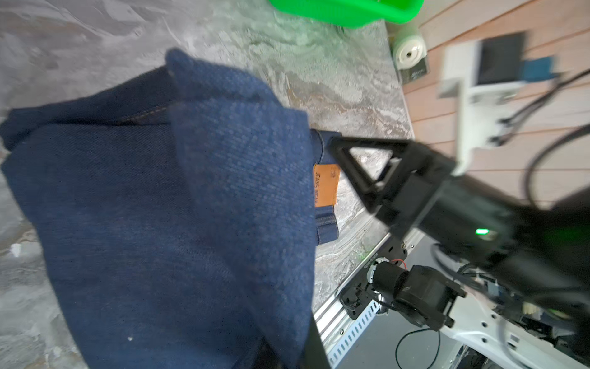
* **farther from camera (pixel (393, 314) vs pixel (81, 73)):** Pixel (393, 314)
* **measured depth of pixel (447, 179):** 0.15 m
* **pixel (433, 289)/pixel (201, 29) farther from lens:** Pixel (433, 289)
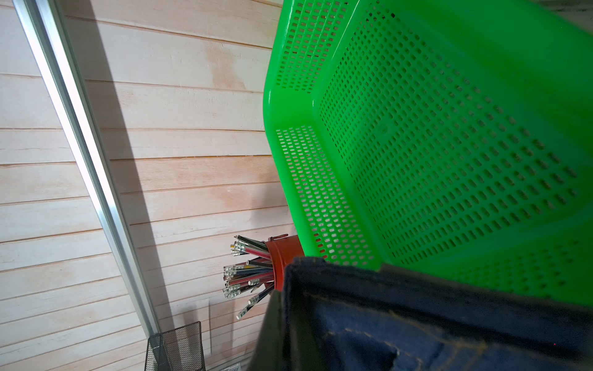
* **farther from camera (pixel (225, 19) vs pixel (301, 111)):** Pixel (301, 111)
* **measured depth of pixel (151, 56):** 0.30 m
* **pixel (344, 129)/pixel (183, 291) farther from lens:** Pixel (183, 291)
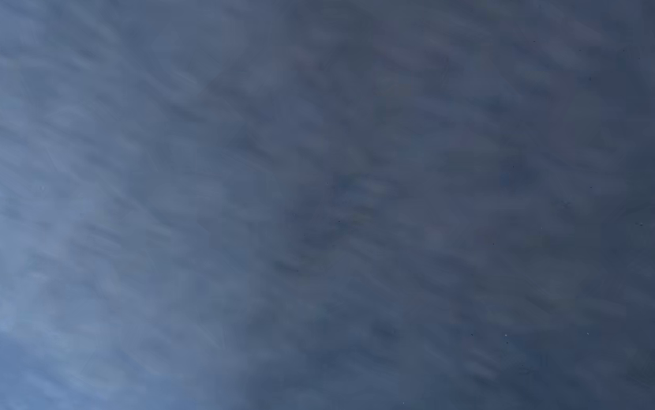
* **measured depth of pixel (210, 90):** 0.07 m
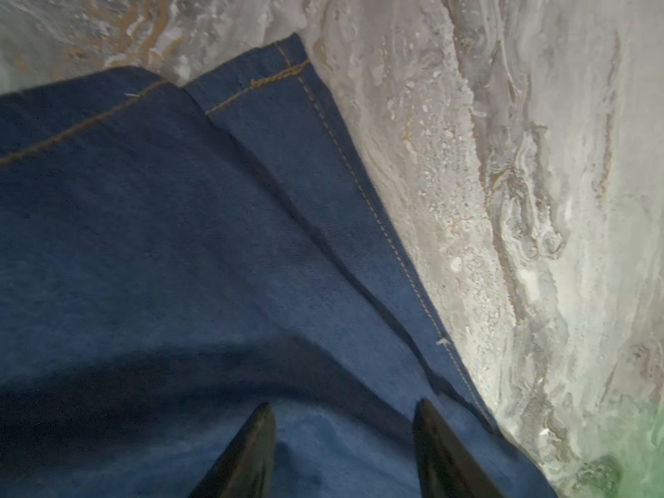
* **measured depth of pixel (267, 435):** 0.08 m
